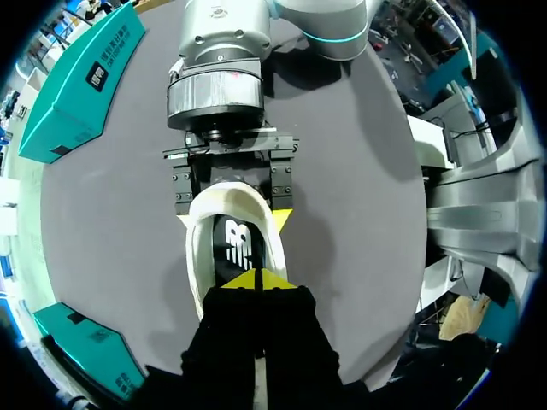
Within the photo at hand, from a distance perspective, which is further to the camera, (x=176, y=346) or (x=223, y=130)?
(x=176, y=346)

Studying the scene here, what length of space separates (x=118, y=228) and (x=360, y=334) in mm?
445

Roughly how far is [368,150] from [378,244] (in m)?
0.148

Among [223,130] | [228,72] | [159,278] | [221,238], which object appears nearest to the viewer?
[228,72]

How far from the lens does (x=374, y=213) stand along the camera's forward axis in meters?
0.239

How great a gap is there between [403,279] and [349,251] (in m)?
0.146

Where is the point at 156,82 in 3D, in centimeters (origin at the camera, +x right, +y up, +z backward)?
(-20.6, 22.7, -23.3)

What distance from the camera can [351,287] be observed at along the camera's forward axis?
23.0 centimetres

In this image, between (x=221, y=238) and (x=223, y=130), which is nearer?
(x=223, y=130)

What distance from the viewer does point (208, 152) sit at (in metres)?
0.162

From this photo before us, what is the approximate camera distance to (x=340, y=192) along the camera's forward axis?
0.781ft

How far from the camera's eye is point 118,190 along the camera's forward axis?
21.9cm

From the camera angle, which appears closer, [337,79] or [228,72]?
[228,72]

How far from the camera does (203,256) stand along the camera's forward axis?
167 millimetres

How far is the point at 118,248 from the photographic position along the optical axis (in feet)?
0.700

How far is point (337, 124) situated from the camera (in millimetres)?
245

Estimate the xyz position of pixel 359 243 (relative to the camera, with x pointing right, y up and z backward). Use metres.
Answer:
(0.134, -0.056, -0.235)

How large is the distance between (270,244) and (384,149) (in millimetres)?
252

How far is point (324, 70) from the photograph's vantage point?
0.825 ft

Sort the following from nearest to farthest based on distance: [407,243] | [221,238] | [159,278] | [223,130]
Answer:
[223,130]
[221,238]
[159,278]
[407,243]

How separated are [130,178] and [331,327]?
39.3 cm

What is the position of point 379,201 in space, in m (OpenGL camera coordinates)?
(0.172, 0.005, -0.241)

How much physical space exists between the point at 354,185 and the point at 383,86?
24.8cm
